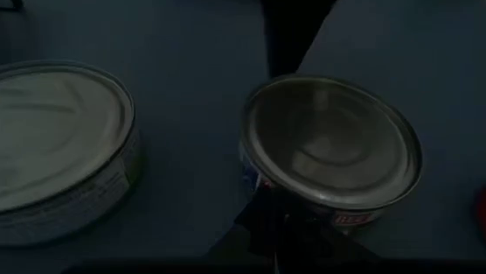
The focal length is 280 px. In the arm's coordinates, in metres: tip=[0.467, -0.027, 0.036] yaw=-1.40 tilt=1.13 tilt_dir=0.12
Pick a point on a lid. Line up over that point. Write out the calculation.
Lid: pixel (330, 142)
Going straight down, the gripper lands at: (267, 240)
Error right in the picture ≈ 0.026 m
Error up in the picture ≈ 0.032 m
Picture right, in the arm's axes = (cos(yaw), sin(yaw)) = (cos(-1.40), sin(-1.40)) = (0.170, -0.985)
Picture up, in the arm's axes = (-sin(yaw), cos(yaw)) = (0.985, 0.170)
Move = error right * picture right + error up * picture up = 0.026 * (0.170, -0.985) + 0.032 * (0.985, 0.170) = (0.036, -0.020) m
Goal = tip + move = (0.467, -0.027) + (0.036, -0.020) = (0.503, -0.047) m
Length of the move = sqrt(0.036^2 + (-0.020)^2) = 0.041 m
Lined up before moving (within 0.02 m)? 0.041 >= 0.02, so no
